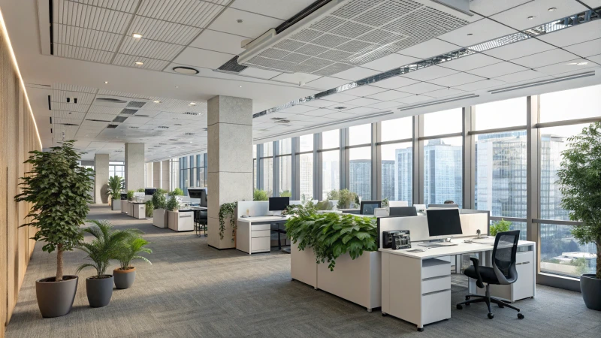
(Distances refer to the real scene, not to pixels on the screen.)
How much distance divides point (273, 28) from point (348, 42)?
3.03ft

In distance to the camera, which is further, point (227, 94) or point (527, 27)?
point (227, 94)

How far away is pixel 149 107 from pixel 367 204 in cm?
609

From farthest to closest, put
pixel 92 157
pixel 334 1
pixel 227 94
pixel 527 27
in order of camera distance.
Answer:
pixel 92 157, pixel 227 94, pixel 527 27, pixel 334 1

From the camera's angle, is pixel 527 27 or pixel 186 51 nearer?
pixel 527 27

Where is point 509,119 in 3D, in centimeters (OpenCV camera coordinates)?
(438, -104, 820)

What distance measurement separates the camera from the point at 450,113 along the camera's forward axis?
32.2ft

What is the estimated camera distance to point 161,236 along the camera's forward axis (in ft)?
37.8

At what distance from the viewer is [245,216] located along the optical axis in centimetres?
898

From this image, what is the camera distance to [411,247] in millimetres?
4996

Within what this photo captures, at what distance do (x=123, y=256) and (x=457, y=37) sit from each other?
17.8 feet

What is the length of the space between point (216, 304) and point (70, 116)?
886 centimetres

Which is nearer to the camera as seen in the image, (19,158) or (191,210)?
(19,158)

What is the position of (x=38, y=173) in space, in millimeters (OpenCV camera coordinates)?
(-3124, 58, 4676)

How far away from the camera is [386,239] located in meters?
4.91

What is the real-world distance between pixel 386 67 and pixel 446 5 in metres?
2.68

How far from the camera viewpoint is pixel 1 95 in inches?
154

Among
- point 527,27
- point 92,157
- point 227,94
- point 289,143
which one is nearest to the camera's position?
point 527,27

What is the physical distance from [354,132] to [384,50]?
8383 millimetres

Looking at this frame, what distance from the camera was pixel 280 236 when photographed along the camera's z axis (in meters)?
9.59

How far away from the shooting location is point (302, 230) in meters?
5.77

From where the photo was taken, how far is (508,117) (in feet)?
27.0

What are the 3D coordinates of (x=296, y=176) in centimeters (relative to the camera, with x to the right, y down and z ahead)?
(-17, 33, 1648)
